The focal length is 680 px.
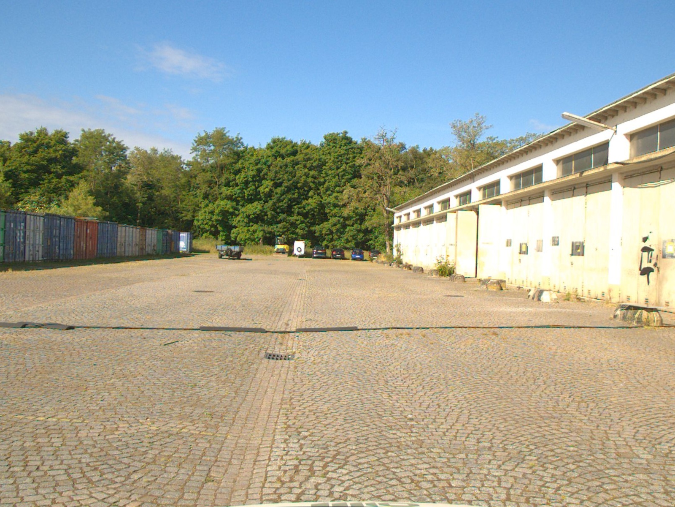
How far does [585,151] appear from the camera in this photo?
77.0ft

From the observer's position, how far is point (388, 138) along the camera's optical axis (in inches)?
3029

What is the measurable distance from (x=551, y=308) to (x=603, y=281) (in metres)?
4.37

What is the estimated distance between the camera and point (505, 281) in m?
26.3

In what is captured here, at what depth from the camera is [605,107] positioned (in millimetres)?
20575

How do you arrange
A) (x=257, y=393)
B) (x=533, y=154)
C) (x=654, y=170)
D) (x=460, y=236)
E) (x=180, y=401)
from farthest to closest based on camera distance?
(x=460, y=236) > (x=533, y=154) > (x=654, y=170) > (x=257, y=393) > (x=180, y=401)

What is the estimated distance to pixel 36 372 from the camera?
797 cm

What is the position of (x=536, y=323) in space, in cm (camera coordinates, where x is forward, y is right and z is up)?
(1437, 418, -140)

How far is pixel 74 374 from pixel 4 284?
52.9 feet

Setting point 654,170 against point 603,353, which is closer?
point 603,353

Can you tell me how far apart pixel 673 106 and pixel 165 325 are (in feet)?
44.4

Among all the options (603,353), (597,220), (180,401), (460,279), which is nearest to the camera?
(180,401)

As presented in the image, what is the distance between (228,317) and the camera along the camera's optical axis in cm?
1492

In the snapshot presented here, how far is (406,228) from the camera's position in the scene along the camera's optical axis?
6563 centimetres

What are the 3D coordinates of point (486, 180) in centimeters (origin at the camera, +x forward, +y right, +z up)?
(3555, 775, 361)

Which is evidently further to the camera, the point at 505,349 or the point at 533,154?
the point at 533,154

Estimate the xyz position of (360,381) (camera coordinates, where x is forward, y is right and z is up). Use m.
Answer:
(8.18, 0.28, -1.46)

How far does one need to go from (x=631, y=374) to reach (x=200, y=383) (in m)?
5.33

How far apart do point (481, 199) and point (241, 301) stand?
2160 cm

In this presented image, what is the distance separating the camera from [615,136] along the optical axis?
2070 centimetres

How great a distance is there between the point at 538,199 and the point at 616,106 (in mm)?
8256

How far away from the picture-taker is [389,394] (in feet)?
24.3

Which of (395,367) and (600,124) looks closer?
(395,367)
